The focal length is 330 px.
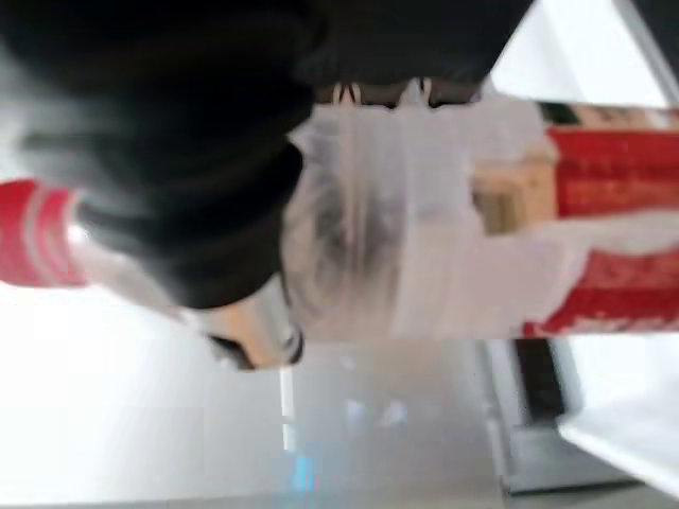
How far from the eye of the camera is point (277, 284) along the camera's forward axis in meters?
0.08

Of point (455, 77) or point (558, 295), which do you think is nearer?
point (455, 77)

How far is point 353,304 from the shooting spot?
0.10m

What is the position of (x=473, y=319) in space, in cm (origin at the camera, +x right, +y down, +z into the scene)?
(4.6, 1.5, 10.2)

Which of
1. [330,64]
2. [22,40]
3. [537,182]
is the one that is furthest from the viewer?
[537,182]

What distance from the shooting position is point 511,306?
99mm

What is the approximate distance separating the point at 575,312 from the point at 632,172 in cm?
4.0

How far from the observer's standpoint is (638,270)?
0.09 metres

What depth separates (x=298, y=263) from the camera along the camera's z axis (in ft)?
0.30

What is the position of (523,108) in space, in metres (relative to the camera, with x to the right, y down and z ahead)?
(0.056, -0.046, 0.094)

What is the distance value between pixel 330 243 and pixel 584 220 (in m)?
0.07

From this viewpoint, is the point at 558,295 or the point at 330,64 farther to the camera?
the point at 558,295

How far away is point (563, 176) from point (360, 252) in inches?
2.13

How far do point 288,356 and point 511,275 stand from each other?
67 mm

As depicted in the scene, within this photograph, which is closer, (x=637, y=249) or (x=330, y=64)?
(x=330, y=64)

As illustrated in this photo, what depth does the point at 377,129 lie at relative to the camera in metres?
0.09

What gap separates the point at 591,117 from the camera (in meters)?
0.09

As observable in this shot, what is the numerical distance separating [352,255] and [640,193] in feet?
0.24

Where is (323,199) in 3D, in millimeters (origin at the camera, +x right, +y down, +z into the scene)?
(0, -19, 87)

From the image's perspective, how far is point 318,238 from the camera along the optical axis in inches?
3.55

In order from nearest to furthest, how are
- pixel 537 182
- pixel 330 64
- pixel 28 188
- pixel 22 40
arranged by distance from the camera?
pixel 22 40 → pixel 330 64 → pixel 537 182 → pixel 28 188

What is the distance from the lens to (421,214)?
85mm

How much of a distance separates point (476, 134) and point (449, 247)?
32mm
